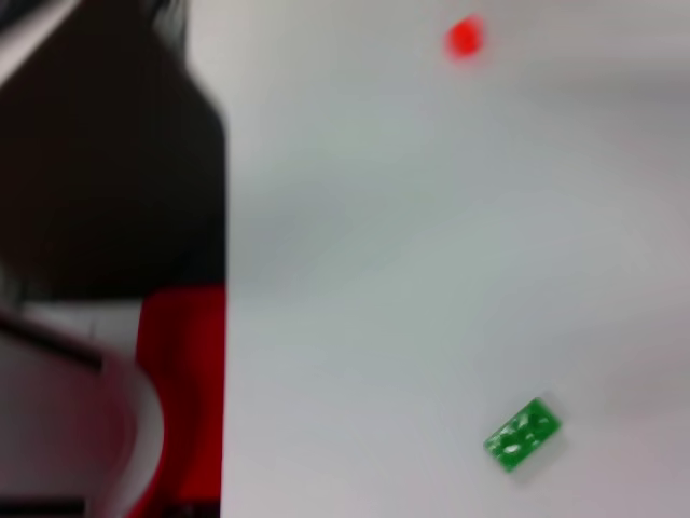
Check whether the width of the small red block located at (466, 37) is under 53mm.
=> yes
